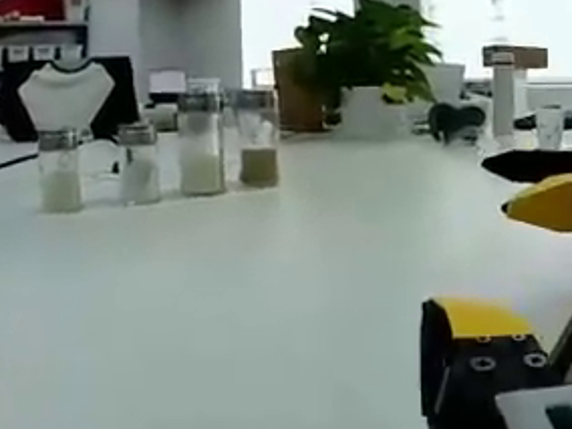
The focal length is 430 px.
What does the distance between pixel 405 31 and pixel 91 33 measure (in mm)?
4766

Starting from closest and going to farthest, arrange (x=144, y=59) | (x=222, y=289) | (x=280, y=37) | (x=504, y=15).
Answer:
(x=222, y=289)
(x=504, y=15)
(x=280, y=37)
(x=144, y=59)

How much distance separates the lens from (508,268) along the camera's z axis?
0.912 ft

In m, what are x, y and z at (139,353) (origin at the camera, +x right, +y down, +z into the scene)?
(-0.067, 0.071, 0.191)

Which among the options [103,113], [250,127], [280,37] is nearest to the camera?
[250,127]

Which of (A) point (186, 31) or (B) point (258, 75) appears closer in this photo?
(B) point (258, 75)

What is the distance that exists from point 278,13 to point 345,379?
13.360 ft

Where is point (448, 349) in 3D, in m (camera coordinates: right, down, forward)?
(0.040, 0.034, 0.096)

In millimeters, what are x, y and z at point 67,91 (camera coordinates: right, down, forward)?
(-669, -362, 1135)

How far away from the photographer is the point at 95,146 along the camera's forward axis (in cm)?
94.0

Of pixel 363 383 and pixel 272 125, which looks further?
pixel 272 125

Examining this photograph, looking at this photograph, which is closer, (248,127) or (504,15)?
(248,127)

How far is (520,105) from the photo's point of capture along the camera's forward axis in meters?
1.574

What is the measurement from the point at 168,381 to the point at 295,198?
0.337m

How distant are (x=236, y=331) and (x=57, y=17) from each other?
5442mm

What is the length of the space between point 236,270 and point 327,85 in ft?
2.735

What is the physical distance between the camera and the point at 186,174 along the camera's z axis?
488mm

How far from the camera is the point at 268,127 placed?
1.708 ft

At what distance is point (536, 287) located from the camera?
0.245m

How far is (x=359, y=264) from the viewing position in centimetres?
30.6

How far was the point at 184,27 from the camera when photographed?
524.4 cm

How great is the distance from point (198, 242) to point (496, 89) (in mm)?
1016

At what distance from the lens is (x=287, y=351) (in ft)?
0.665
